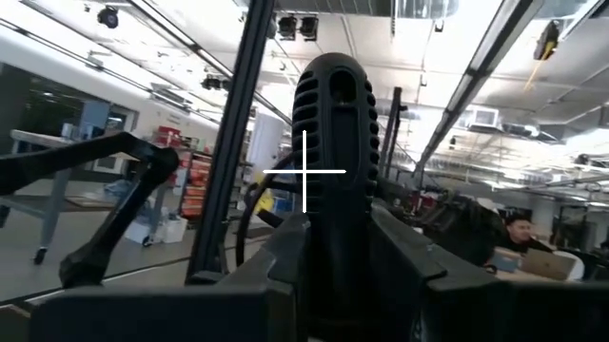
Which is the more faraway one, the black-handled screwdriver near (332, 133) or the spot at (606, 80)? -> spot at (606, 80)
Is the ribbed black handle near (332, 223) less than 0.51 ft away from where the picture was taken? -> Yes.
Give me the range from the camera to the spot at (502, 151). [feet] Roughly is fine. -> 16
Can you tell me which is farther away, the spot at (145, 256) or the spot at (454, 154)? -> spot at (454, 154)
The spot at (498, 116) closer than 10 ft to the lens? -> No.
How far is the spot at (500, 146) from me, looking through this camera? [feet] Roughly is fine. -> 16
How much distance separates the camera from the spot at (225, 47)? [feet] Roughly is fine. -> 14
